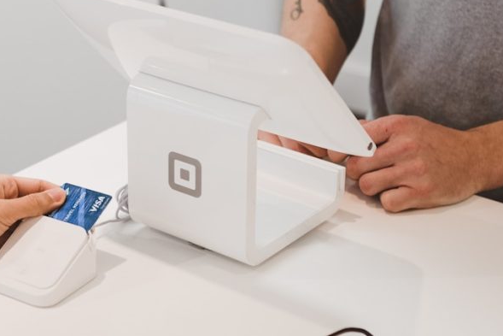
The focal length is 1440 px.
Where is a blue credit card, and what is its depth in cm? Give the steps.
Location: (81, 206)
Endpoints: (49, 215), (111, 198)
Span in the image = sqrt((111 - 49)**2 + (215 - 198)**2) = 64 px
Physical span ~ 5.6 cm
Depth = focal length * physical span / span in the image = 1440 * 5.6 / 64 = 126.0 cm
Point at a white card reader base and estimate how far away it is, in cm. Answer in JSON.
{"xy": [43, 262], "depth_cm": 122.2}
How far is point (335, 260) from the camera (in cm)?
125.9
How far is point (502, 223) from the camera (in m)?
1.311
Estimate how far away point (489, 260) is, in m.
1.255
